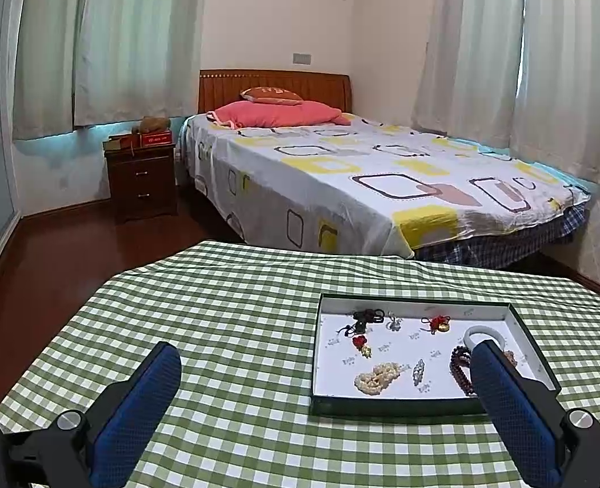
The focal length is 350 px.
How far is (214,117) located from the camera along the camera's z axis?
7.265ft

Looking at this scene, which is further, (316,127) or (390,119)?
(390,119)

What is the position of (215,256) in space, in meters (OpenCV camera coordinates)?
(-0.186, 0.027, 0.763)

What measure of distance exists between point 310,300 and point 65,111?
86.49 inches

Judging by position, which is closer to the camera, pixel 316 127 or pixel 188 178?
pixel 316 127

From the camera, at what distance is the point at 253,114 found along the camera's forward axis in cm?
216.2

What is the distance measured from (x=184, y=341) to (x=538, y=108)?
1.971 m

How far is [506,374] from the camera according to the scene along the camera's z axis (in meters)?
0.084

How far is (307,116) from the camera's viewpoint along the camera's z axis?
7.501ft

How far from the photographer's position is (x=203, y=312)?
0.547 metres

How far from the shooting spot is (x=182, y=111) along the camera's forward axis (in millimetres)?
2269

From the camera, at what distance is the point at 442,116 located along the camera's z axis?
2097 mm

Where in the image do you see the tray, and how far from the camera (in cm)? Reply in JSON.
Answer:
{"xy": [383, 404], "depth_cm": 35.6}

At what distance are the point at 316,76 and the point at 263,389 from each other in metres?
2.858

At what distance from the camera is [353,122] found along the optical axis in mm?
2581

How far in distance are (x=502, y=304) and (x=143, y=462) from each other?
573 mm

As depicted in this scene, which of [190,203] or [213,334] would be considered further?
[190,203]

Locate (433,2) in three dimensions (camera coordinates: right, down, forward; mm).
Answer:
(917, -1740, 1958)
